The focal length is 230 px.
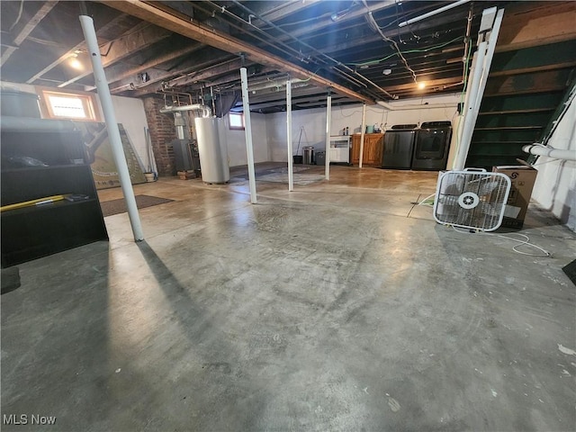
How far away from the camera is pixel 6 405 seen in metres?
0.93

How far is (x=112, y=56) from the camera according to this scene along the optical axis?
3740mm

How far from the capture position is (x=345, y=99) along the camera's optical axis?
318 inches

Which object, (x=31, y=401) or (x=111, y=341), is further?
(x=111, y=341)

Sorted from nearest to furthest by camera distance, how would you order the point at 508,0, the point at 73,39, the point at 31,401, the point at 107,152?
the point at 31,401
the point at 508,0
the point at 73,39
the point at 107,152

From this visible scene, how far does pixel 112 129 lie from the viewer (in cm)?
219

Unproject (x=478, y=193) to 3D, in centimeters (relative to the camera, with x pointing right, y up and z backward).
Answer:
(196, 23, -235)

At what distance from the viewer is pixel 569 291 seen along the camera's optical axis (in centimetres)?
151

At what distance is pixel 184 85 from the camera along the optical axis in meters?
5.60

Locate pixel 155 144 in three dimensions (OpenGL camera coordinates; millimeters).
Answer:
(-4039, 2177, -6938)

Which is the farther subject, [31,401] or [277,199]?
[277,199]

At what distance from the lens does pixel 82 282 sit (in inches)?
70.4

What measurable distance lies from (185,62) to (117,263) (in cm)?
396

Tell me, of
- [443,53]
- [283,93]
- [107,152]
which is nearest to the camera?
[443,53]

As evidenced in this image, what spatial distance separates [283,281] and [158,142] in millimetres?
6981

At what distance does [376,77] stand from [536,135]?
132 inches

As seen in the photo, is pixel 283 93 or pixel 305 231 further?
pixel 283 93

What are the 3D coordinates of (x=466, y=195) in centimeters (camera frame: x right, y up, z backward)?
(189, 21, -241)

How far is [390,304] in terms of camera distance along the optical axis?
56.9 inches

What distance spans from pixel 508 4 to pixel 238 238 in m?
3.63

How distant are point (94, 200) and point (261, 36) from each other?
2.81 metres

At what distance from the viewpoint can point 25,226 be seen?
2.13 metres

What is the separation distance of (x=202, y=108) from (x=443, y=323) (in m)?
6.29
